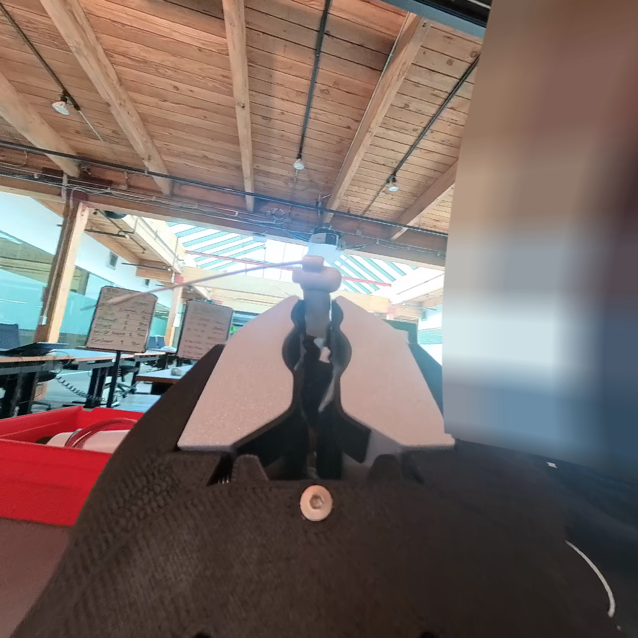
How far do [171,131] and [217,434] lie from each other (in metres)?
4.25

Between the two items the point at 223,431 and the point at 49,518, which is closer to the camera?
the point at 223,431

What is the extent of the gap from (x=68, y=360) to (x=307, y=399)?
3465 millimetres

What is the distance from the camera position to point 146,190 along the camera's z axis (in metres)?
4.18

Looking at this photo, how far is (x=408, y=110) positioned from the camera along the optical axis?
2.64 meters

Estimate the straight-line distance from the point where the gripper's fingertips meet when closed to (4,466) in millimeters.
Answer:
513

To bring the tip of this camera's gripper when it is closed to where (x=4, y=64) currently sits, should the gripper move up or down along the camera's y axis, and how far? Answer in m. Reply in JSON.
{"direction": "up", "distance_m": 2.473}

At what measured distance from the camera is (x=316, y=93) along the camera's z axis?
2558 mm

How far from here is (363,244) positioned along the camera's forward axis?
4765 millimetres

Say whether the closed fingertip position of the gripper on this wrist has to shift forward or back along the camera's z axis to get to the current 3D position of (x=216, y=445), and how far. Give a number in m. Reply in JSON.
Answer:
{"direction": "back", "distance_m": 0.080}

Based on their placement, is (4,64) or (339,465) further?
(4,64)

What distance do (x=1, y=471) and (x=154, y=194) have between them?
15.909 feet

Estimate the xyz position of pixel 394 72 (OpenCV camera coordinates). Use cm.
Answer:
(58.2, -190.0, 206.2)

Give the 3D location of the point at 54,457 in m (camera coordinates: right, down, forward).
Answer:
(-0.349, 0.182, 0.354)

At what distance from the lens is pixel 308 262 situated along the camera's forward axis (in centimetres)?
12.2

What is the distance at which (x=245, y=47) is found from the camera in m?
2.15

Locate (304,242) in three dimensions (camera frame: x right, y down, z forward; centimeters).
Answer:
(-25.6, -131.8, 462.6)

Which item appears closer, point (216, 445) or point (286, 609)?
point (286, 609)

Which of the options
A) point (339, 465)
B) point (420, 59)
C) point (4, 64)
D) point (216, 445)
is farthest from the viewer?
point (4, 64)

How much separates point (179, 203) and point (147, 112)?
1254mm

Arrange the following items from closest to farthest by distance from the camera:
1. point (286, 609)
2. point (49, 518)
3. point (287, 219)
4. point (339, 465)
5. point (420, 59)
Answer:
point (286, 609) < point (339, 465) < point (49, 518) < point (420, 59) < point (287, 219)

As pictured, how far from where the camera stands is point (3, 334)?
3.00 metres

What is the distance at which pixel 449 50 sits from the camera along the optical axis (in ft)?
6.90

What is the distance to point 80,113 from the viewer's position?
3047mm

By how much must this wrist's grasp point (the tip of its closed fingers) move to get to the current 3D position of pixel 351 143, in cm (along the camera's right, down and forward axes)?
(37.5, -201.9, 294.8)

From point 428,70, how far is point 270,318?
3155 mm

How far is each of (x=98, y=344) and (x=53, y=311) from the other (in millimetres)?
3554
